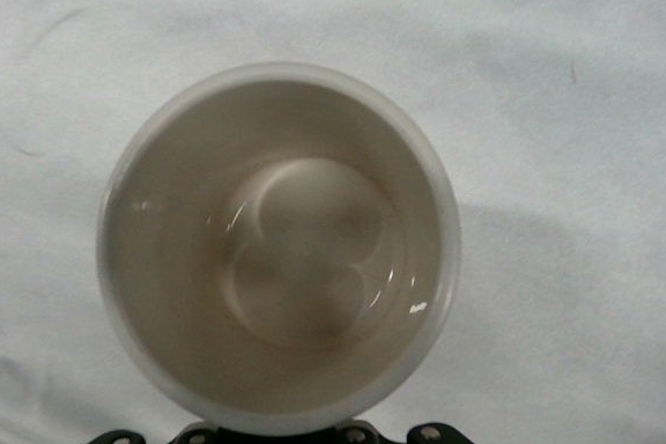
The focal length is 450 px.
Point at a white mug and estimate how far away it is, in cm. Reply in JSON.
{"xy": [278, 235], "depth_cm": 19.3}
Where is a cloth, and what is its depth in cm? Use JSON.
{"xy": [534, 66], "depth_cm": 22.1}
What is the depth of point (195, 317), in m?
0.161
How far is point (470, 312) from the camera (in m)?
0.226
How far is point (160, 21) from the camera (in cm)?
27.0
